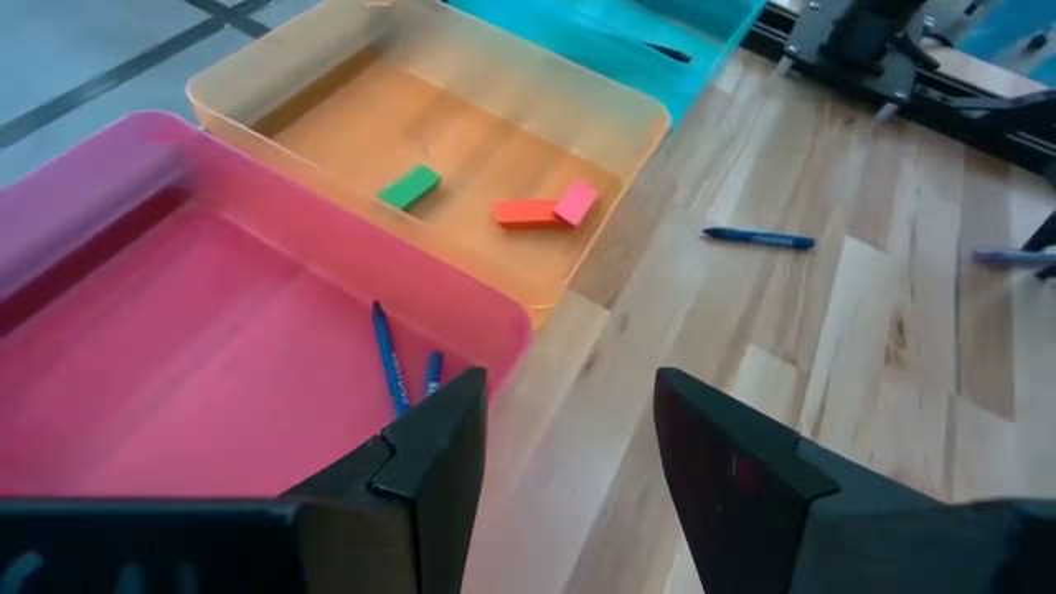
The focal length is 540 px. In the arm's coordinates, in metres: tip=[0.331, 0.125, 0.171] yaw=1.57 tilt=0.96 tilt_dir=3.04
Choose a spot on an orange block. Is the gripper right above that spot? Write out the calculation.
Orange block: at (518, 213)
Going straight down, the gripper lands at: (501, 555)
Gap right in the picture ≈ 0.005 m
Gap up in the picture ≈ 0.213 m
Picture right, in the arm's axes = (cos(yaw), sin(yaw)) = (cos(1.57), sin(1.57)) = (0.001, 1.000)
Picture up, in the arm's axes = (-sin(yaw), cos(yaw)) = (-1.000, 0.001)
Move = gap right · picture right + gap up · picture up = 0.005 · (0.001, 1.000) + 0.213 · (-1.000, 0.001) = (-0.213, 0.005) m
Target = tip + move = (0.331, 0.125) + (-0.213, 0.005) = (0.118, 0.130) m
Distance to move = √((-0.213)² + 0.005²) = 0.213 m
Lined up (within 0.02 m)? 0.213 ≥ 0.02, so no
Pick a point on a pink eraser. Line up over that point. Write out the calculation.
Pink eraser: at (578, 198)
Going straight down, the gripper lands at: (501, 555)
Gap right in the picture ≈ 0.046 m
Gap up in the picture ≈ 0.229 m
Picture right, in the arm's axes = (cos(yaw), sin(yaw)) = (cos(1.57), sin(1.57)) = (0.001, 1.000)
Picture up, in the arm's axes = (-sin(yaw), cos(yaw)) = (-1.000, 0.001)
Move = gap right · picture right + gap up · picture up = 0.046 · (0.001, 1.000) + 0.229 · (-1.000, 0.001) = (-0.229, 0.046) m
Target = tip + move = (0.331, 0.125) + (-0.229, 0.046) = (0.102, 0.171) m
Distance to move = √((-0.229)² + 0.046²) = 0.234 m
Lined up already (within 0.02 m)? 0.234 ≥ 0.02, so no
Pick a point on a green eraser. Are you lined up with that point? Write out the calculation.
Green eraser: at (419, 180)
Going straight down, the gripper lands at: (501, 555)
Gap right in the picture ≈ -0.065 m
Gap up in the picture ≈ 0.233 m
Picture right, in the arm's axes = (cos(yaw), sin(yaw)) = (cos(1.57), sin(1.57)) = (0.001, 1.000)
Picture up, in the arm's axes = (-sin(yaw), cos(yaw)) = (-1.000, 0.001)
Move = gap right · picture right + gap up · picture up = -0.065 · (0.001, 1.000) + 0.233 · (-1.000, 0.001) = (-0.233, -0.065) m
Target = tip + move = (0.331, 0.125) + (-0.233, -0.065) = (0.098, 0.060) m
Distance to move = √((-0.233)² + (-0.065)²) = 0.242 m
Lined up (within 0.02 m)? 0.242 ≥ 0.02, so no
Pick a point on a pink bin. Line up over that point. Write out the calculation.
Pink bin: at (195, 279)
Going straight down, the gripper lands at: (501, 555)
Gap right in the picture ≈ -0.185 m
Gap up in the picture ≈ 0.143 m
Picture right, in the arm's axes = (cos(yaw), sin(yaw)) = (cos(1.57), sin(1.57)) = (0.001, 1.000)
Picture up, in the arm's axes = (-sin(yaw), cos(yaw)) = (-1.000, 0.001)
Move = gap right · picture right + gap up · picture up = -0.185 · (0.001, 1.000) + 0.143 · (-1.000, 0.001) = (-0.143, -0.185) m
Target = tip + move = (0.331, 0.125) + (-0.143, -0.185) = (0.188, -0.060) m
Distance to move = √((-0.143)² + (-0.185)²) = 0.234 m
Lined up already (within 0.02 m)? 0.234 ≥ 0.02, so no
